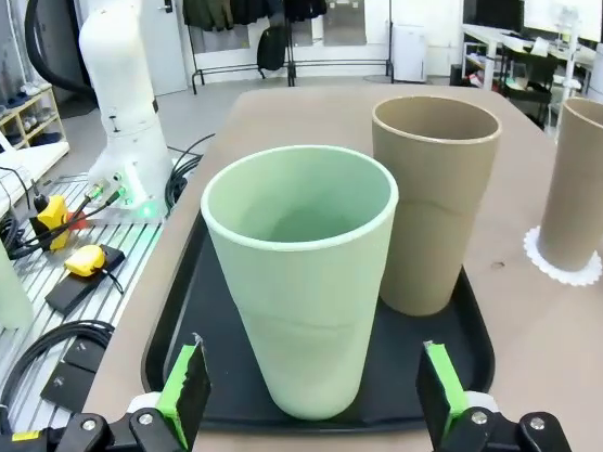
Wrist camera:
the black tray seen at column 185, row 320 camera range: 0.320 metres.
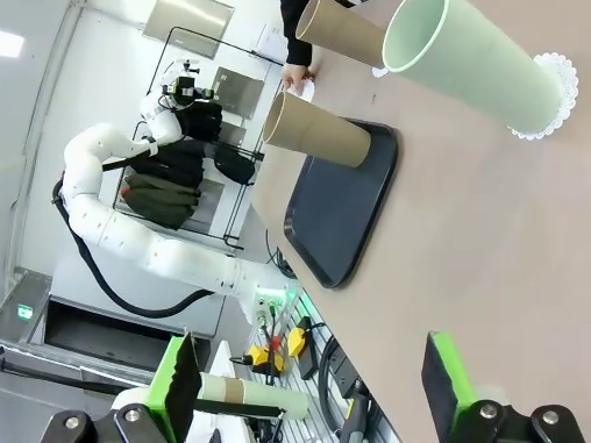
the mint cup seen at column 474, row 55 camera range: 0.283 metres.
